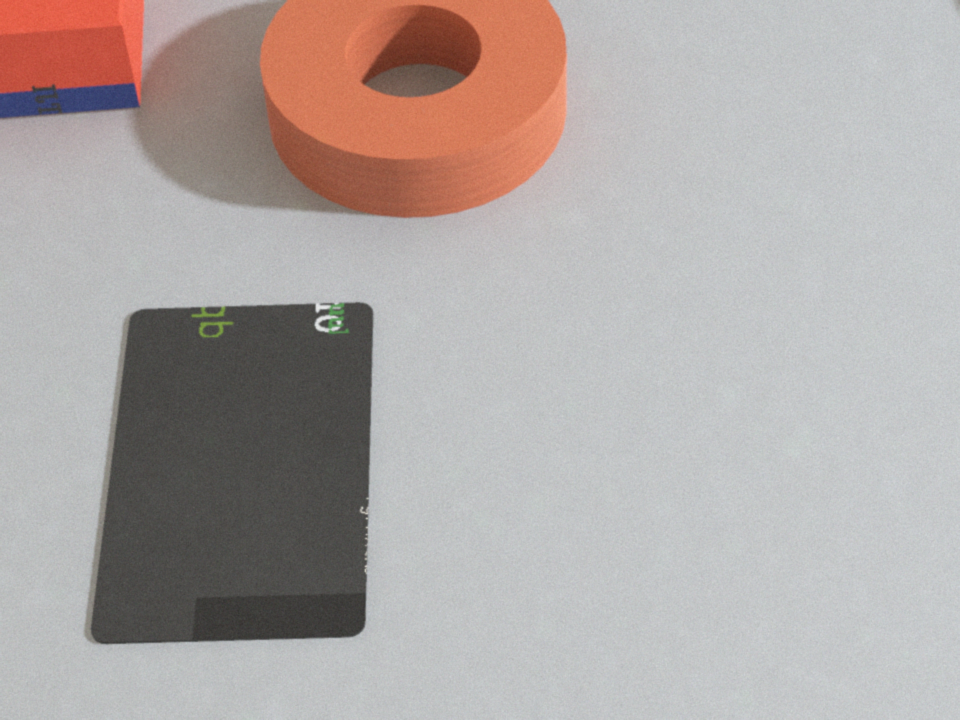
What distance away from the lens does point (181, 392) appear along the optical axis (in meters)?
0.438

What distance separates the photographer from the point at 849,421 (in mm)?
429

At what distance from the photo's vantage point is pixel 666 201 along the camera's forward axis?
0.471 metres

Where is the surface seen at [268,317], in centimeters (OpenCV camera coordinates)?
(-4.7, -0.9, 45.1)

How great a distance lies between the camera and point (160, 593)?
1.332 feet

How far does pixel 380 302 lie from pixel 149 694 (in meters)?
0.107

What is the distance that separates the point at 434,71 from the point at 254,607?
158mm

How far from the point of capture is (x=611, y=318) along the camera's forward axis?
44.9 centimetres

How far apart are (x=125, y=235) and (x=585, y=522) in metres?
0.132

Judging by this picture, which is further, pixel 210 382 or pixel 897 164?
pixel 897 164

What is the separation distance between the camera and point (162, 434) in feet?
1.415

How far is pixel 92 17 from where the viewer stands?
1.560 feet

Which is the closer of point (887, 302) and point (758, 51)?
point (887, 302)

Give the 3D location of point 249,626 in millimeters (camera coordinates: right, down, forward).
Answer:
(-45, 52, 400)

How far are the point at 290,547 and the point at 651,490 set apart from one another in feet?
0.245

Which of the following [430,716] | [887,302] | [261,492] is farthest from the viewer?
[887,302]

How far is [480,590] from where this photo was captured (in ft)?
1.329

